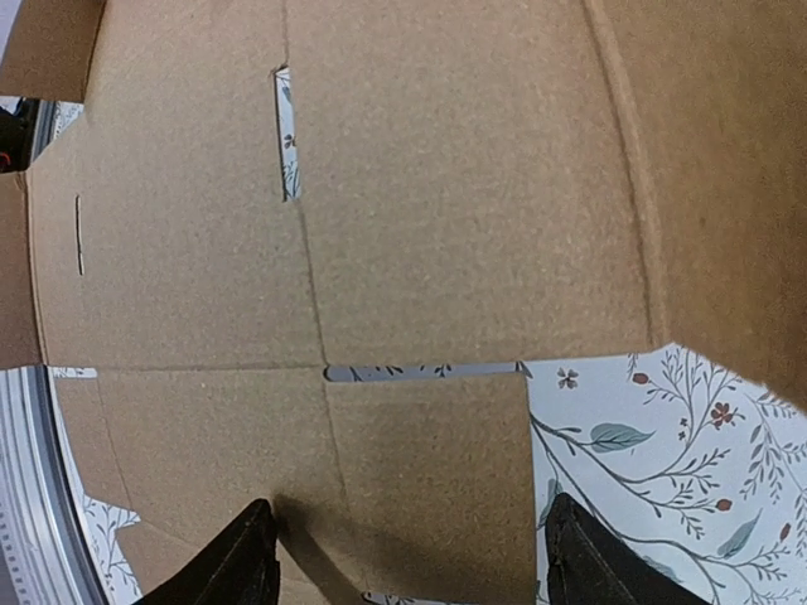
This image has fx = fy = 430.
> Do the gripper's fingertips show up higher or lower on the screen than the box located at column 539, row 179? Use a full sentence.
The gripper's fingertips are lower in the camera image.
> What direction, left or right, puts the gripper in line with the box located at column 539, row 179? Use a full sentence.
Relative to the end effector, the box located at column 539, row 179 falls on the right.
